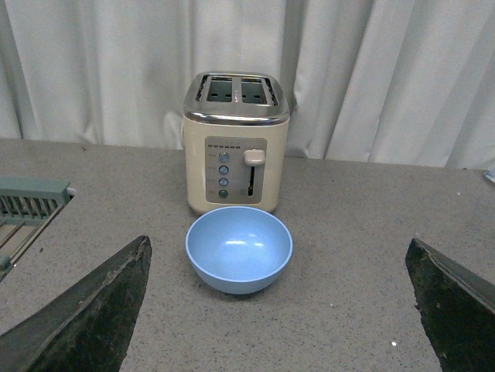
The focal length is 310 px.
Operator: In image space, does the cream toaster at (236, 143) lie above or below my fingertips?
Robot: In the picture, the cream toaster at (236, 143) is above the fingertips.
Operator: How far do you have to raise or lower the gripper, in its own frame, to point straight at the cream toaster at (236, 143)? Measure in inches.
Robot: You'd move 3.5 in down.
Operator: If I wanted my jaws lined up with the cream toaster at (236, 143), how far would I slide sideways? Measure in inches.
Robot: 1.0 in to the left, roughly.
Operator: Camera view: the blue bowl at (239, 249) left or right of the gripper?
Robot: Left, that's it.
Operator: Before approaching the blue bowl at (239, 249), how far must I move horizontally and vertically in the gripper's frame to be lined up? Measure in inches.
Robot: Move the gripper 0.8 in to the left and 9.1 in down.
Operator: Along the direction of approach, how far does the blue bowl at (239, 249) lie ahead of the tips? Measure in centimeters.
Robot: Approx. 26.7 cm.
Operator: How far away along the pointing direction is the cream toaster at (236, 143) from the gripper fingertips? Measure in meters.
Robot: Around 0.319 m to go.
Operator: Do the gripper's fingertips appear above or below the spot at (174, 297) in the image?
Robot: In the image, the gripper's fingertips are above the spot at (174, 297).
